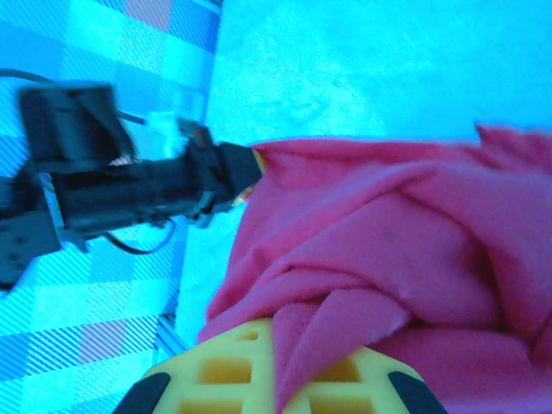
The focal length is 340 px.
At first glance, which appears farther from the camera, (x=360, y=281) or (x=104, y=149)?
(x=104, y=149)

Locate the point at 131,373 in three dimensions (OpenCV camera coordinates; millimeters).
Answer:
(-317, 372, 758)

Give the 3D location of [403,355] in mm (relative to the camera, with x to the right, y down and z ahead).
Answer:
(38, 43, 98)

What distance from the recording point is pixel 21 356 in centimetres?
60.7

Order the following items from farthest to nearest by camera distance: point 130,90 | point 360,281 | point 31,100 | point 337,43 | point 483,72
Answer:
1. point 130,90
2. point 337,43
3. point 483,72
4. point 31,100
5. point 360,281

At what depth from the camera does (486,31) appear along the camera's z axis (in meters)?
0.314

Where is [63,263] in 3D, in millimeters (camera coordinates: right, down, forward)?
(-390, 103, 628)

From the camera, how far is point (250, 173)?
0.332 meters

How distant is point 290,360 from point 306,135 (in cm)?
43.1

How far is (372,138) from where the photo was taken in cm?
39.8

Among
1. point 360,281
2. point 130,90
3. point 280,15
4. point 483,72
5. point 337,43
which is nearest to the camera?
point 360,281

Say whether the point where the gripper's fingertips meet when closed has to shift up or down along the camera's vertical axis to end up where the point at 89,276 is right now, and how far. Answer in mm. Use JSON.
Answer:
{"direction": "down", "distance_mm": 99}

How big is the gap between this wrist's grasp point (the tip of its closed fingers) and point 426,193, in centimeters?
7.4

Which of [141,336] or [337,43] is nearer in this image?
[337,43]

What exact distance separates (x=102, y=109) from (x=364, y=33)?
12.80 inches

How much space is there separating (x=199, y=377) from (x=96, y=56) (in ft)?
2.294

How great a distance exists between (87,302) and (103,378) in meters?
0.183

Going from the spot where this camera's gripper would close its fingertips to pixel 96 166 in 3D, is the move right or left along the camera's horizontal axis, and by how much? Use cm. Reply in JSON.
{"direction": "left", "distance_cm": 13.6}

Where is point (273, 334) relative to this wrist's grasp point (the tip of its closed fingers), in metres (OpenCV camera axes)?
(-0.001, -0.006, -0.014)

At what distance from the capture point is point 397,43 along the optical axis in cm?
38.1

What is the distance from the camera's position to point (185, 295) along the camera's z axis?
0.699 m

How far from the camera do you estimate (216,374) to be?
0.238 feet

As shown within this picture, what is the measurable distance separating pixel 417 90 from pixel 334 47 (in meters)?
0.147

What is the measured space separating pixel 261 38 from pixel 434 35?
1.013ft

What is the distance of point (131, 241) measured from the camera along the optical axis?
70.7cm

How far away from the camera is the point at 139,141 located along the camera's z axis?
27.01 inches
